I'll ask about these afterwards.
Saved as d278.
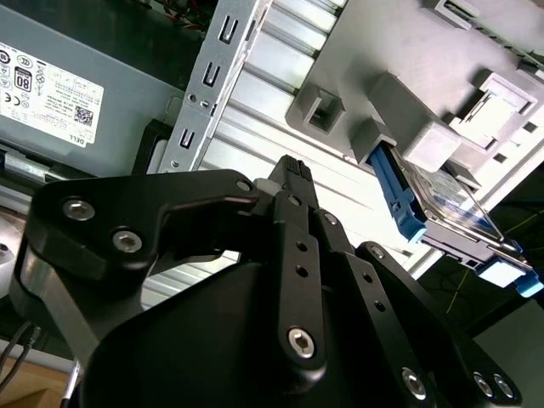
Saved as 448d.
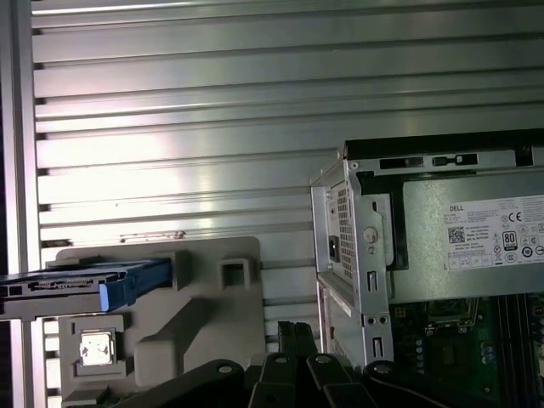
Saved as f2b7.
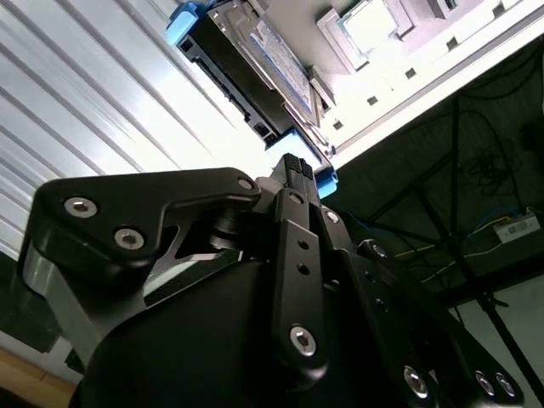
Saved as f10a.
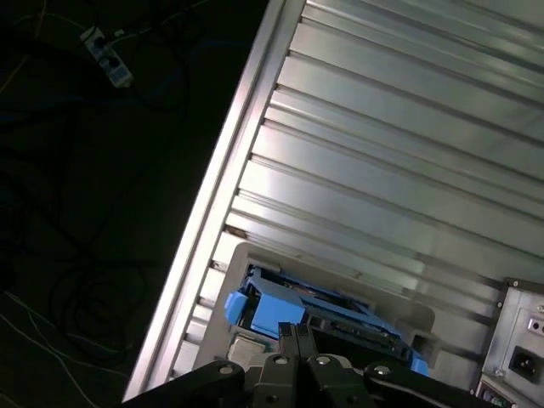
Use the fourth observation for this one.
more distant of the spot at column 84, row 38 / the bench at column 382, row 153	spot at column 84, row 38
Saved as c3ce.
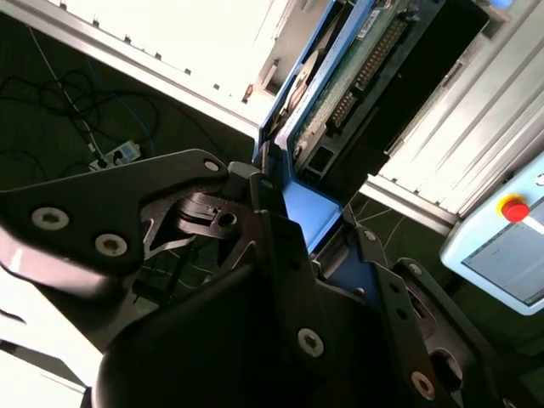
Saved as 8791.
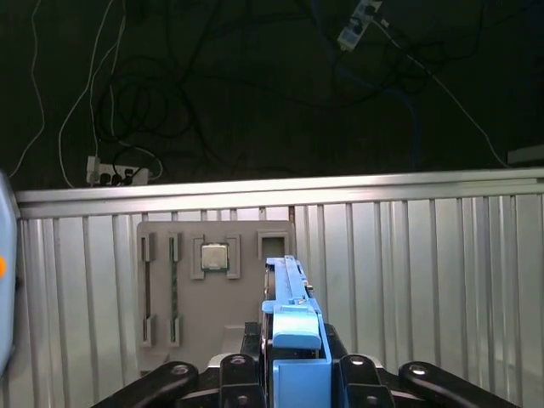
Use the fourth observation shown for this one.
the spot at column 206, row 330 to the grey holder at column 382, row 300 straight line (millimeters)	185
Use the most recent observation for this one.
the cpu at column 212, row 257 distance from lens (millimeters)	441
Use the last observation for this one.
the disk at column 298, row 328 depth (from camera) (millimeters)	119
